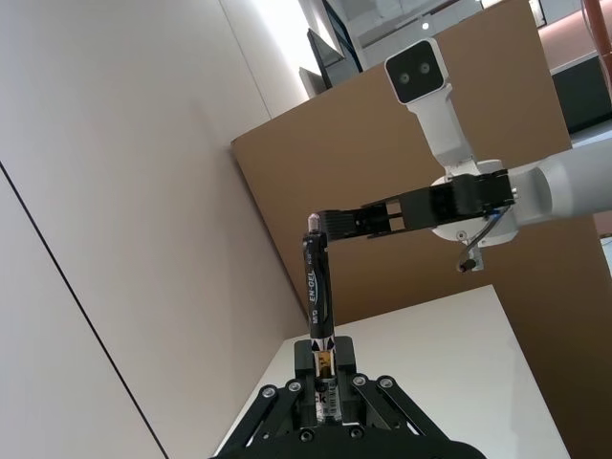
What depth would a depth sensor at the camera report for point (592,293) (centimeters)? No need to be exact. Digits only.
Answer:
78
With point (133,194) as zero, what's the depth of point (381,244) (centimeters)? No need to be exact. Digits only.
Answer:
24
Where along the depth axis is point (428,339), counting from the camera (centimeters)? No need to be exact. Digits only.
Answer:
71
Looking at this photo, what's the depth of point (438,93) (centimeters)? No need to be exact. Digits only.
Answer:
33
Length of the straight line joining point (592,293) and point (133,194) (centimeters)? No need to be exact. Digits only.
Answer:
93
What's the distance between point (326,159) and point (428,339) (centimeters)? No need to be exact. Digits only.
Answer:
44
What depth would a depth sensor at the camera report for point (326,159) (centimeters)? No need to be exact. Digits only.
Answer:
87
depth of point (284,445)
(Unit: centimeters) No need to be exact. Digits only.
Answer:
13
